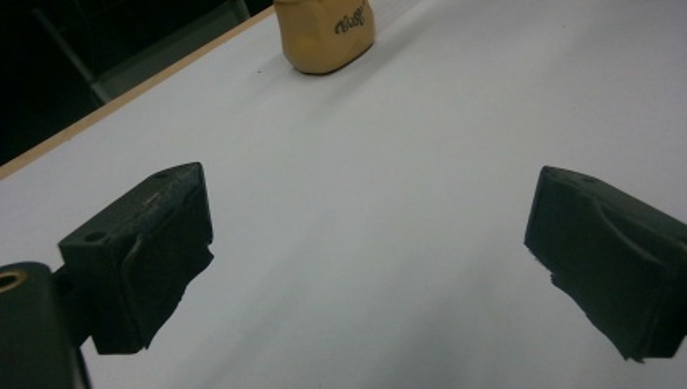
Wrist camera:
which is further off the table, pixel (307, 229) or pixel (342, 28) pixel (342, 28)
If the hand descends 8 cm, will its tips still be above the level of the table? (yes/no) no
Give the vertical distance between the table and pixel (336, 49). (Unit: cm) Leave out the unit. 2.0
